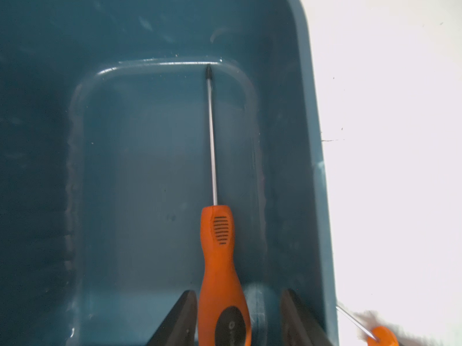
right or left: gripper position relative to the storage box at (310, 118) in the photo?
=> Left.
In the photo, does the storage box at (310, 118) lie right or left of the orange screwdriver at (217, 254)?
=> Right.
I need the gripper to get away from the storage box at (310, 118). In the image, should it go down or up?
=> Down.
As the frame is displayed, does the storage box at (310, 118) sit down or up from the orange screwdriver at (217, 254)?
=> Up.
Does a 5.2 centimeters forward stroke of the gripper carry the fingertips past the storage box at (310, 118)? True or false?
=> True.
